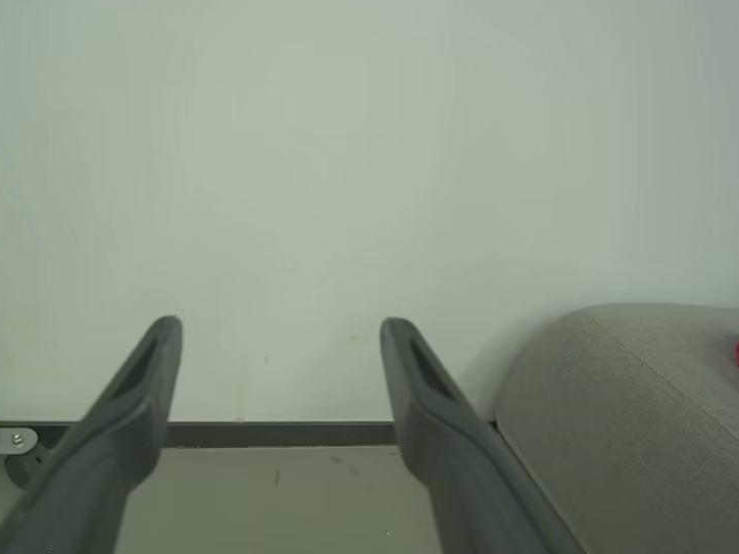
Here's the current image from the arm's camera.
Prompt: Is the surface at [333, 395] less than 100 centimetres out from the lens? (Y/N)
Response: Y

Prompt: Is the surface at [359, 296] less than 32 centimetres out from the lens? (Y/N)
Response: N

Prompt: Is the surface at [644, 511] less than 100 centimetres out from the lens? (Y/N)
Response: Y

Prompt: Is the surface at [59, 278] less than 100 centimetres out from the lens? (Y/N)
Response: Y

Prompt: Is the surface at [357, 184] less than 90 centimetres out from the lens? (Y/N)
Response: Y

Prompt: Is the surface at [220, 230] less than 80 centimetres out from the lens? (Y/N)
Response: Y

